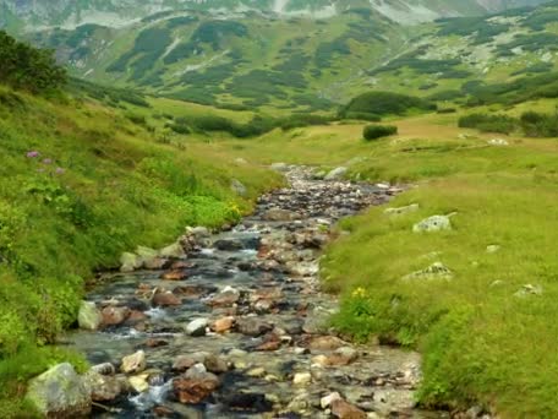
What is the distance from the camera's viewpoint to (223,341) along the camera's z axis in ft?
60.1

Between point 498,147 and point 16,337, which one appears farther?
point 498,147

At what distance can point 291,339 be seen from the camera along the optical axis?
60.0ft

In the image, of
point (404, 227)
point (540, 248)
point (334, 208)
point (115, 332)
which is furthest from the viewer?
point (334, 208)

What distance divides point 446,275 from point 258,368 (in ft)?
22.8

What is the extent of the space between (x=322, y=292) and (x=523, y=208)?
1215 centimetres

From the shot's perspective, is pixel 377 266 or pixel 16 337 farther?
pixel 377 266

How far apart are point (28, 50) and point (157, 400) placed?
36100 millimetres

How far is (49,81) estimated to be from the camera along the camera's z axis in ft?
146

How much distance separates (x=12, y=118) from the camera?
34113mm

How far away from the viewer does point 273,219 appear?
40.3m

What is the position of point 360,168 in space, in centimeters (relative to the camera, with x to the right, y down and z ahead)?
(859, -434, 6842)

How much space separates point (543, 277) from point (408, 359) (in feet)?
16.8

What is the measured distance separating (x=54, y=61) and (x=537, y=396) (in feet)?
141

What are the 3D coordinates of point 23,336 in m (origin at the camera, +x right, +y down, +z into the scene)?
(-6.22, 3.09, 15.41)

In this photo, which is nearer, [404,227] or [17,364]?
[17,364]

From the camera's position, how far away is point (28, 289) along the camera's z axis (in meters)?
19.0

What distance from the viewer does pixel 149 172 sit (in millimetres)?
40348

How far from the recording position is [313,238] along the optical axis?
106 ft

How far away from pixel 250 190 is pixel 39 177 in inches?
996

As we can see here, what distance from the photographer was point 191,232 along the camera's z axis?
33462mm

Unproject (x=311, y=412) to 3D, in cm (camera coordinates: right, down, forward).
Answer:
(69, 432, 1373)

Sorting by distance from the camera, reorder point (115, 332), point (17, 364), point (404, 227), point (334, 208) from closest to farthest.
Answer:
point (17, 364)
point (115, 332)
point (404, 227)
point (334, 208)
